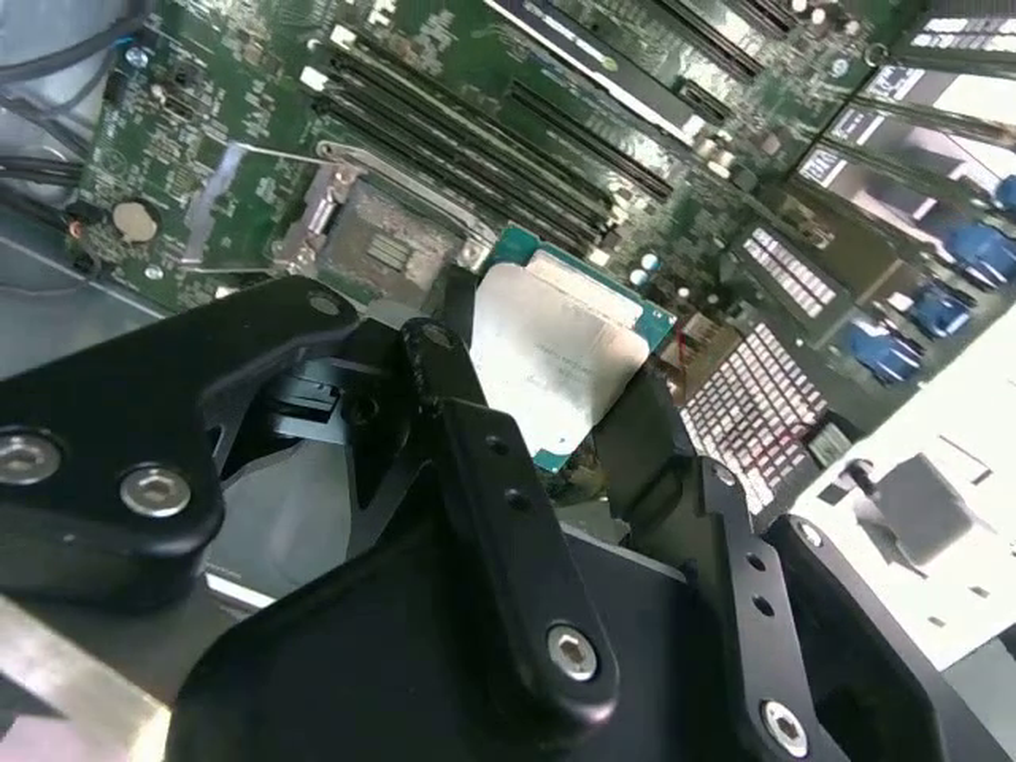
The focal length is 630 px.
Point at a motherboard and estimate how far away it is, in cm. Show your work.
Position in the image: (354, 143)
Opposite edges: (91, 158), (800, 158)
Apparent span = 800 - 91 = 709 px
Actual span ~ 33.8 cm
Depth = focal length * actual span / apparent span = 630 * 33.8 / 709 = 30.0 cm
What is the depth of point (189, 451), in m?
0.067
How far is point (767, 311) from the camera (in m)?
0.293
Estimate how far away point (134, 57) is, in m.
0.274
